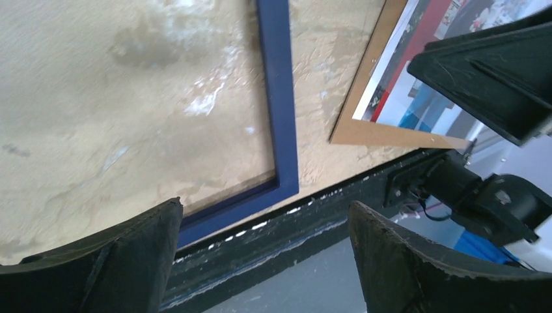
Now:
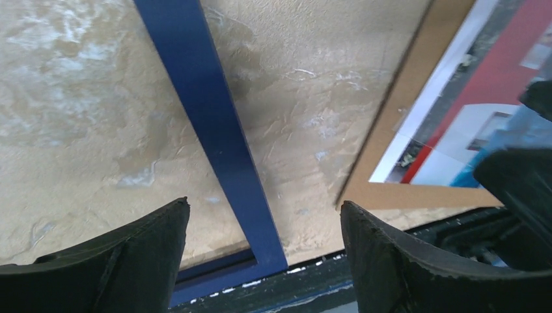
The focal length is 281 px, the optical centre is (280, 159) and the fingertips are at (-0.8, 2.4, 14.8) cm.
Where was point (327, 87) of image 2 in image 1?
[333, 40]
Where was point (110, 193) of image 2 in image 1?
[179, 118]
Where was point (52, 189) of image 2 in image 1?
[138, 110]
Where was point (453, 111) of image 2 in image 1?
[401, 64]
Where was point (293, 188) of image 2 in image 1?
[303, 122]
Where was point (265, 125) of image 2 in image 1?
[294, 65]
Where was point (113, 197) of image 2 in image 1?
[180, 122]
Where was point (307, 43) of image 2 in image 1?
[325, 6]
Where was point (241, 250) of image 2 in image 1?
[260, 183]
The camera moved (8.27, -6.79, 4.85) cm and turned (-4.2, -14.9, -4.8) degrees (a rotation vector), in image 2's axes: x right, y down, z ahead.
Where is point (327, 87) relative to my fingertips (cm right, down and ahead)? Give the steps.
Match in image 1: (333, 40)
Lens distortion: small
With the camera's turn undone = (333, 40) rotated by (4.2, 14.9, 4.8) degrees = (431, 11)
Parallax in x = 431 - 327 = 104 px
Pixels from centre = 431 - 280 = 151 px
Depth = (focal length · move right - pixels from centre · move ahead) / parallax = (281 · 8.27 - 151 · 4.85) / 104 = (2323.87 - 732.35) / 104 = 1591.52 / 104 = 15.3 cm
Right of the camera = (x - centre x) · depth / focal length = (327 - 280) · 15.3 / 281 = 2.6 cm
Down from the camera = (y - centre y) · depth / focal length = (87 - 159) · 15.3 / 281 = -3.9 cm
Offset = (right, down, depth) - fingertips = (2.6, -3.9, 15.3) - (-0.8, 2.4, 14.8) = (3.4, -6.3, 0.5) cm
Between the fingers? no
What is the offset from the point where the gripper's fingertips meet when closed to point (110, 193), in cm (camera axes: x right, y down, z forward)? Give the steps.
Match in image 1: (179, 118)
Lens distortion: small
With the camera's turn undone = (179, 118) rotated by (4.2, 14.9, 4.8) degrees = (260, 94)
Parallax in x = 260 - 110 = 150 px
Pixels from centre = 260 - 280 = -20 px
Depth = (focal length · move right - pixels from centre · move ahead) / parallax = (281 · 8.27 - (-20) · 4.85) / 150 = (2323.87 - (-97)) / 150 = 2420.87 / 150 = 16.1 cm
Right of the camera = (x - centre x) · depth / focal length = (110 - 280) · 16.1 / 281 = -9.7 cm
Down from the camera = (y - centre y) · depth / focal length = (193 - 159) · 16.1 / 281 = 1.9 cm
Offset = (right, down, depth) - fingertips = (-9.7, 1.9, 16.1) - (-0.8, 2.4, 14.8) = (-8.9, -0.5, 1.3) cm
Between the fingers? no
